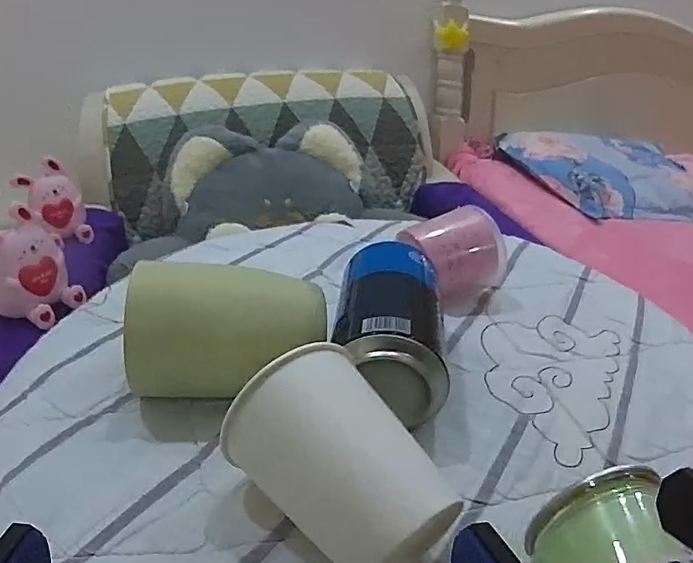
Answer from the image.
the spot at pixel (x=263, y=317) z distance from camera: 26 centimetres
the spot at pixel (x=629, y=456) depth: 26 centimetres
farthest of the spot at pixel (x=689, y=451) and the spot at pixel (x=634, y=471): The spot at pixel (x=689, y=451)
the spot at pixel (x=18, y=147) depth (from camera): 105 centimetres
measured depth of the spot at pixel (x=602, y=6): 124 centimetres
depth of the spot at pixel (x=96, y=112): 96 centimetres
